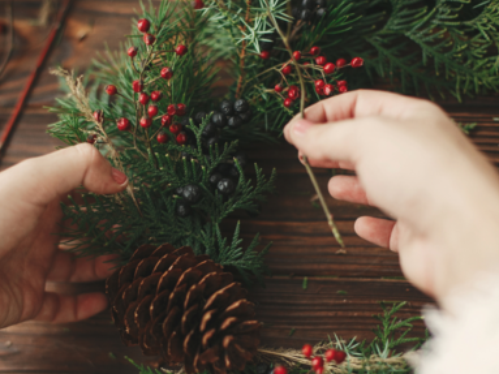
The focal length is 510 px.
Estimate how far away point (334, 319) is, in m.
0.279
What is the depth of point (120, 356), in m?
0.287
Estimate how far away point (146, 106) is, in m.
0.245
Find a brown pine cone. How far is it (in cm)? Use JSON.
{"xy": [184, 310], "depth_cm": 22.0}
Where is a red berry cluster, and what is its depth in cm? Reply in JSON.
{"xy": [154, 95], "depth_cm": 24.2}
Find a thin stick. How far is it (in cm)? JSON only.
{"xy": [301, 111], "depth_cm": 22.7}
